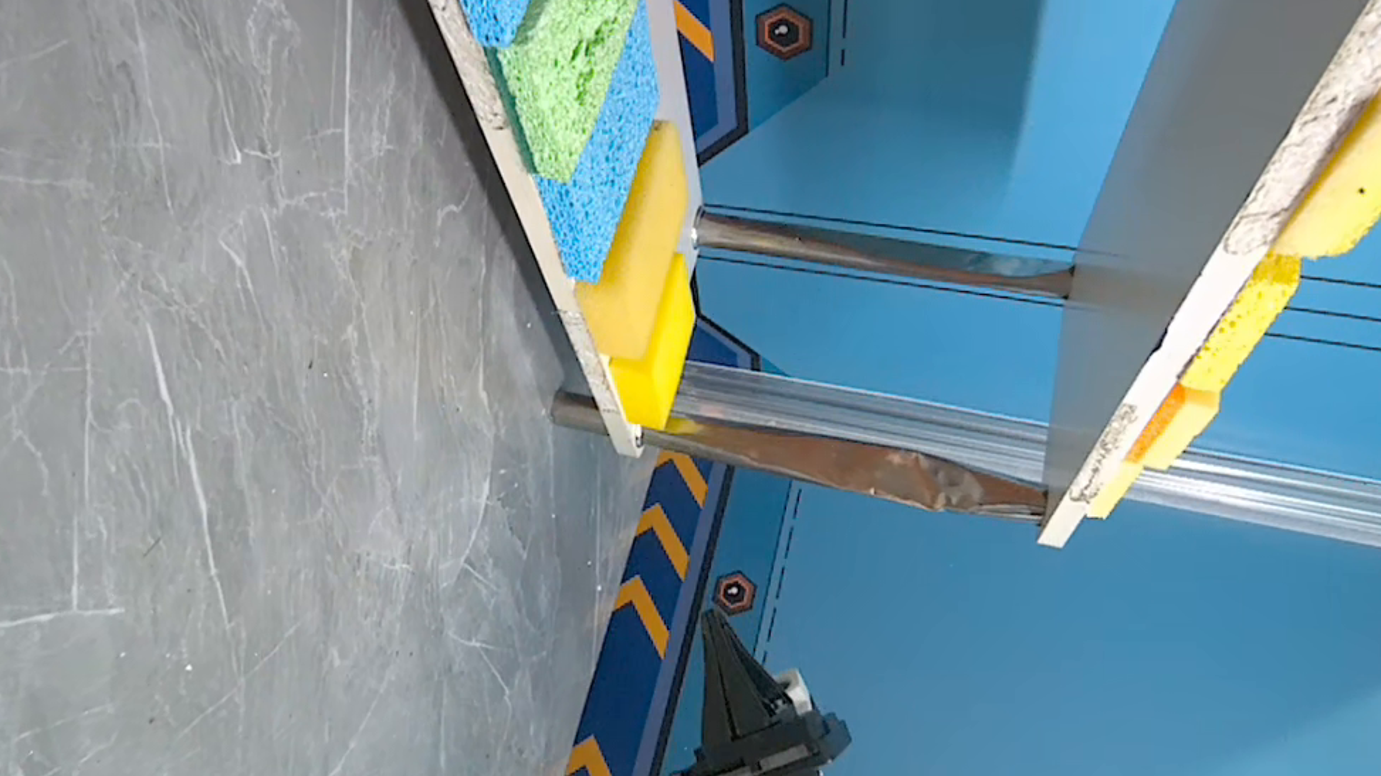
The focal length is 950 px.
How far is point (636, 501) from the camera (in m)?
0.950
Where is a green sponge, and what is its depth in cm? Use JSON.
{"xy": [561, 60], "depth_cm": 38.3}
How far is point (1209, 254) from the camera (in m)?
0.338
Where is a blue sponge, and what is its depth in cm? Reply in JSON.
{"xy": [589, 196], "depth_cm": 45.1}
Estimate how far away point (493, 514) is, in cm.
61.2
